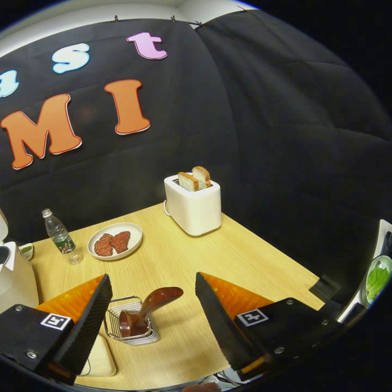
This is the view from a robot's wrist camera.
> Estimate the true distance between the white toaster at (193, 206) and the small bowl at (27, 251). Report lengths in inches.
27.9 in
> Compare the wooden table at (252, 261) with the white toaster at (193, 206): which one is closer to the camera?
The wooden table
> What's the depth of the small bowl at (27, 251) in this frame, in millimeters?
437 mm
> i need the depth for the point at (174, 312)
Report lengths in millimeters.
275 mm
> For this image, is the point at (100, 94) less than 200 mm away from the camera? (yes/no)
No
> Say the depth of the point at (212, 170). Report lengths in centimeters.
87.9 cm
